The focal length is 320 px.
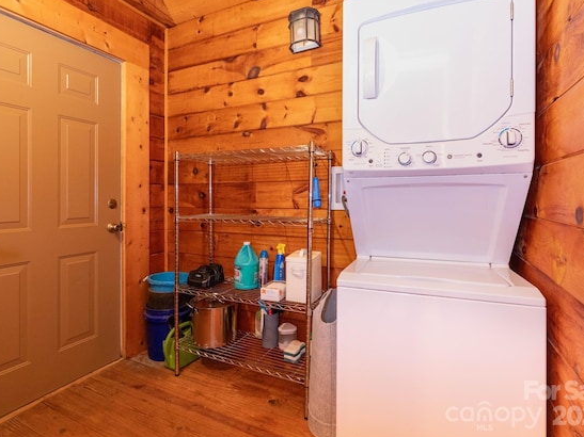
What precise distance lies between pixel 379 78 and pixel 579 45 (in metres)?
0.53

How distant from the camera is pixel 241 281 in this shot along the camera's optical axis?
5.96 feet

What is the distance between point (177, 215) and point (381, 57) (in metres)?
1.36

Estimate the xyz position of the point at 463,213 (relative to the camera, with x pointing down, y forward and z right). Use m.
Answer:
(-0.02, 1.14, 0.61)

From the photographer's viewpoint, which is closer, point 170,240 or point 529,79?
point 529,79

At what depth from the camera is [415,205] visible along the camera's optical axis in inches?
46.9

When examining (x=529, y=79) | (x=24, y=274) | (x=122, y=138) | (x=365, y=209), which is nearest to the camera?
(x=529, y=79)

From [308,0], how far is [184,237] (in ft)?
5.47

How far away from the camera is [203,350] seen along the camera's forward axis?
189 centimetres

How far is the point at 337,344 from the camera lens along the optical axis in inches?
41.6

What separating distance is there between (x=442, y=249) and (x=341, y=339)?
53 centimetres

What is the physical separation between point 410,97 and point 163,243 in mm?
1888

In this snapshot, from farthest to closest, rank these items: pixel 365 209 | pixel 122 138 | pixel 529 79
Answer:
pixel 122 138 → pixel 365 209 → pixel 529 79

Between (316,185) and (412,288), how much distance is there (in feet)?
3.02

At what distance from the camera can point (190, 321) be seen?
2054 millimetres

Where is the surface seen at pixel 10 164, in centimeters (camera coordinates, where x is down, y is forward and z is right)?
(-25, 149, -131)

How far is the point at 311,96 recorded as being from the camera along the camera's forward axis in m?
1.80

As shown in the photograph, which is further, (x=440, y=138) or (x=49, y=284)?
(x=49, y=284)

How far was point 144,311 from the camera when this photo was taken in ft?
6.77

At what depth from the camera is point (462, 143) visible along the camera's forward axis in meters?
1.02

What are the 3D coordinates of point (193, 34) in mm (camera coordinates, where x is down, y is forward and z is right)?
(-1252, 2168, -667)

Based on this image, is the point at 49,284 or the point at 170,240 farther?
the point at 170,240

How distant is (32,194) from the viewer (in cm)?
157
